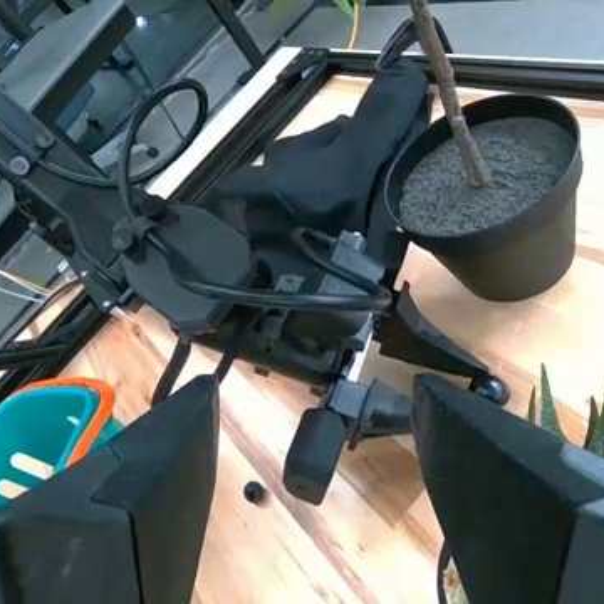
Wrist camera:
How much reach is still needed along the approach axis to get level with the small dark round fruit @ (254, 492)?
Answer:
roughly 9.4 in
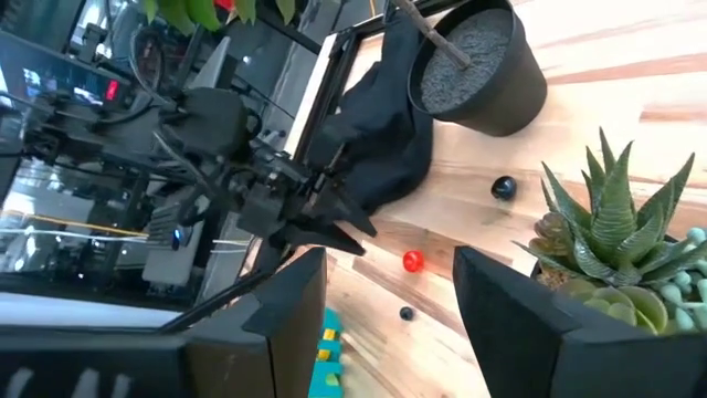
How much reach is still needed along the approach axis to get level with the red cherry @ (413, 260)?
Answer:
roughly 10.3 in
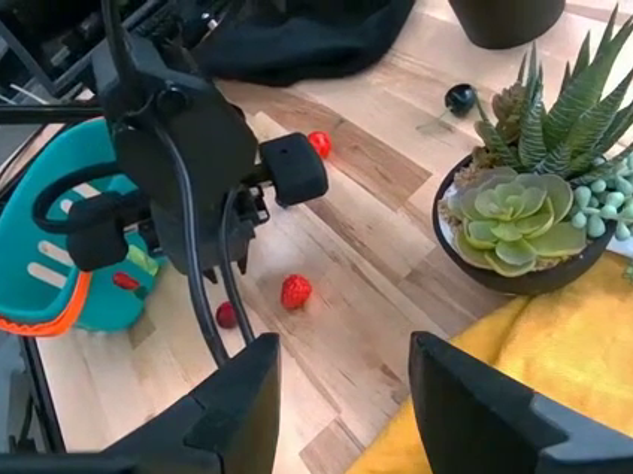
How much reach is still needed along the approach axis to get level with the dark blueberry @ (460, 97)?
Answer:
roughly 12.5 in
